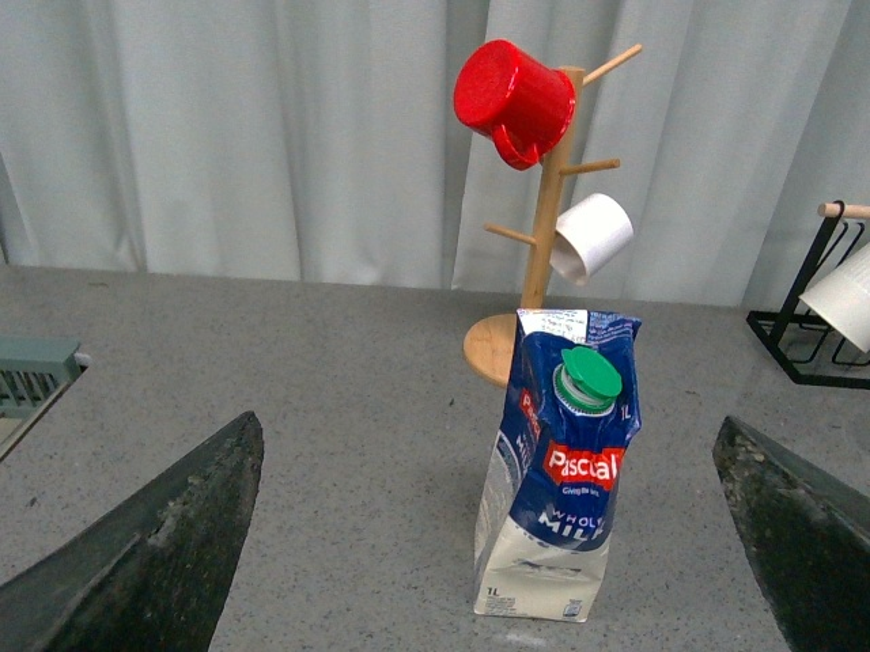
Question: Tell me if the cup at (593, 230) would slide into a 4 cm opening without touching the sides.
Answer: no

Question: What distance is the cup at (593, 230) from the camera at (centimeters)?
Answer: about 51.0 cm

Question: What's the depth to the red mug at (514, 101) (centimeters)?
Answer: about 38.9 cm

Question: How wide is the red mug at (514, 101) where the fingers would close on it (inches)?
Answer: about 3.7 in

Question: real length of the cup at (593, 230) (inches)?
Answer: about 3.4 in

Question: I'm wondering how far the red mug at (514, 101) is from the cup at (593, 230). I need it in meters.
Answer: about 0.167 m

